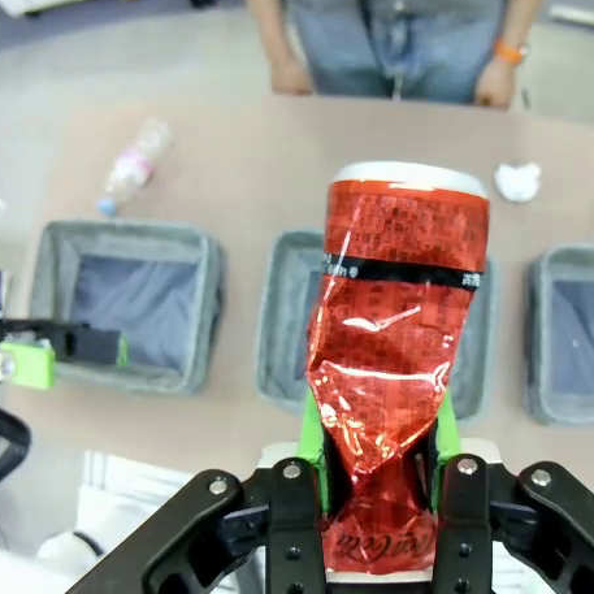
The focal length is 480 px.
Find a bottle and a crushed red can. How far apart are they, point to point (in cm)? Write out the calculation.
Bottle: pixel (134, 165), depth ≈ 68.2 cm
Crushed red can: pixel (406, 233), depth ≈ 12.9 cm
Difference across the image ≈ 38.7 cm
Depth difference = 68.2 - 12.9 = 55.3 cm
Total distance = √(difference across the image² + depth difference²) = √(38.7² + 55.3²) = 67.5 cm
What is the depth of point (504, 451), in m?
0.601
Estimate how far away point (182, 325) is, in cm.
66.5
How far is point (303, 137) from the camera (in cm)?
71.4
